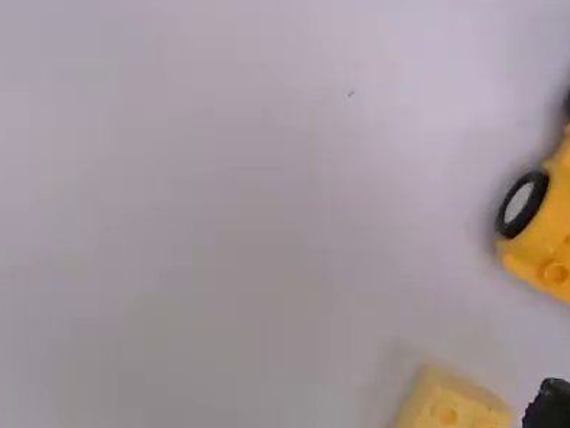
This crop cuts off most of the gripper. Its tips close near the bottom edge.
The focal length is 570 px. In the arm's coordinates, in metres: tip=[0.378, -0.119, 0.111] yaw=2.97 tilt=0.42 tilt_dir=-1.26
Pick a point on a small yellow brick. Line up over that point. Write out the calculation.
Small yellow brick: pixel (451, 424)
Spot straight below the gripper: (322, 258)
Offset right in the picture ~ 0.051 m
Offset up in the picture ~ -0.059 m
Picture right, in the arm's axes = (cos(yaw), sin(yaw)) = (cos(2.97), sin(2.97)) = (-0.985, 0.171)
Picture up, in the arm's axes = (-sin(yaw), cos(yaw)) = (-0.171, -0.985)
Move = offset right * picture right + offset up * picture up = 0.051 * (-0.985, 0.171) + (-0.059) * (-0.171, -0.985) = (-0.040, 0.067) m
Target = tip + move = (0.378, -0.119) + (-0.040, 0.067) = (0.338, -0.052) m
Distance to move = sqrt((-0.040)**2 + 0.067**2) = 0.078 m
Already lined up (within 0.02 m)? 0.078 >= 0.02, so no
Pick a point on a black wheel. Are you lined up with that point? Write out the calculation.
Black wheel: pixel (522, 199)
Spot straight below the gripper: (322, 258)
Offset right in the picture ~ 0.075 m
Offset up in the picture ~ 0.024 m
Picture right, in the arm's axes = (cos(yaw), sin(yaw)) = (cos(2.97), sin(2.97)) = (-0.985, 0.171)
Picture up, in the arm's axes = (-sin(yaw), cos(yaw)) = (-0.171, -0.985)
Move = offset right * picture right + offset up * picture up = 0.075 * (-0.985, 0.171) + 0.024 * (-0.171, -0.985) = (-0.078, -0.011) m
Target = tip + move = (0.378, -0.119) + (-0.078, -0.011) = (0.300, -0.130) m
Distance to move = sqrt((-0.078)**2 + (-0.011)**2) = 0.079 m
Lined up (within 0.02 m)? 0.079 >= 0.02, so no
